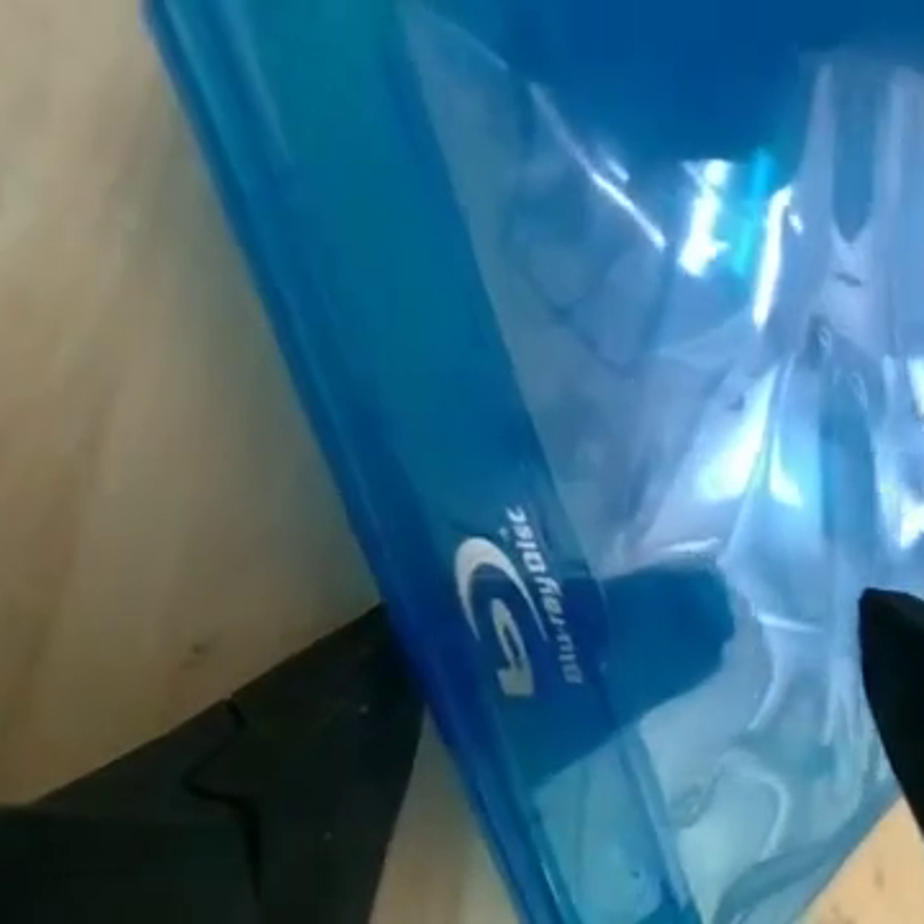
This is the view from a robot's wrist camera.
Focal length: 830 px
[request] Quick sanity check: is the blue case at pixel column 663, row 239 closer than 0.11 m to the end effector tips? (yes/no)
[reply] Yes.
